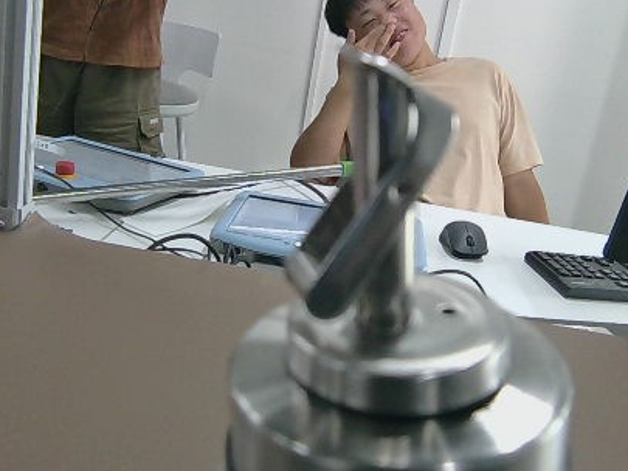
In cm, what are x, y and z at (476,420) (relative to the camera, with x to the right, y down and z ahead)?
(3.3, 3.8, 14.9)

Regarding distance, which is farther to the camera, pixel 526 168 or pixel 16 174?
pixel 526 168

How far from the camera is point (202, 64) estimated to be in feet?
7.411

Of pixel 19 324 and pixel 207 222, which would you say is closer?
pixel 19 324

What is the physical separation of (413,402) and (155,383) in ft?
1.211

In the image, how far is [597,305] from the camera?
1010 millimetres

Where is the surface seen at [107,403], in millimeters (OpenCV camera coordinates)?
(-129, 105, 460)

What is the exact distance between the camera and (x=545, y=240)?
1.252 meters

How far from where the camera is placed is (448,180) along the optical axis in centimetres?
157.5

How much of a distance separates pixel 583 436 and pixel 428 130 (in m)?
0.429

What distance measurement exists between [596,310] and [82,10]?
1.285 meters

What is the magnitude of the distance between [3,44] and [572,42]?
7.153 ft

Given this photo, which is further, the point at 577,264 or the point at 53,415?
the point at 577,264

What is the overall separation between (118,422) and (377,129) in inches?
13.78

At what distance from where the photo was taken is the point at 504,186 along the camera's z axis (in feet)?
5.493

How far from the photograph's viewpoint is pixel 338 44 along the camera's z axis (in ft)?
8.146

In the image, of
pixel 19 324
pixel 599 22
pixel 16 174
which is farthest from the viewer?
pixel 599 22

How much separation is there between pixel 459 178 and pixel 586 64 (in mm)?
1140

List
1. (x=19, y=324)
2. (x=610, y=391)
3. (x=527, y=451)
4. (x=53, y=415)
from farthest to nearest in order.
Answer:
(x=610, y=391)
(x=19, y=324)
(x=53, y=415)
(x=527, y=451)

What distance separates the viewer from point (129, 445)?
426mm

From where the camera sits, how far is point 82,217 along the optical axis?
1.010 metres

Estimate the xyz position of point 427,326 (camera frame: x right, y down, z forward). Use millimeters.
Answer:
(25, 20, 160)

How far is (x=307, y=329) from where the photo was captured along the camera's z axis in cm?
16.0
